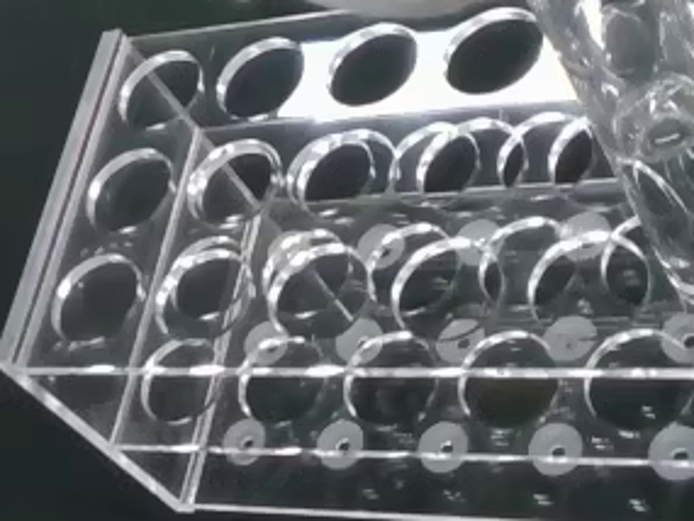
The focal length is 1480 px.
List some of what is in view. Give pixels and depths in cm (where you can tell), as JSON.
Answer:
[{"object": "tube", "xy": [661, 125]}, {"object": "rack", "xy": [522, 356], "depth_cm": 30.3}]

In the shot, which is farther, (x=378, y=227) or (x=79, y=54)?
(x=79, y=54)

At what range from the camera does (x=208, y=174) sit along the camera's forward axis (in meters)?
0.301

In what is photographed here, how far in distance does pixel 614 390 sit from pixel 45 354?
0.111 meters

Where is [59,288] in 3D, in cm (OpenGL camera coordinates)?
(-5.5, -0.5, -28.1)

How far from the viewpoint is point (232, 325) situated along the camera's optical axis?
307mm

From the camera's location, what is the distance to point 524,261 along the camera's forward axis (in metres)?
0.308

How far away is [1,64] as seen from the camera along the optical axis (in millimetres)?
439

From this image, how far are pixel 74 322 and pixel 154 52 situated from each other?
63 millimetres

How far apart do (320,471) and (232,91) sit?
0.275 feet

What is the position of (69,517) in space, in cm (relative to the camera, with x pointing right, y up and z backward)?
(-6.5, -6.0, -34.3)

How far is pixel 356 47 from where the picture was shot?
0.960ft

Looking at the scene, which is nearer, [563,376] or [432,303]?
[563,376]

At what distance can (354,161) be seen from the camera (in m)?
0.320

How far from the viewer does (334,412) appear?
31.9 cm

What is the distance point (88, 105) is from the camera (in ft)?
0.982
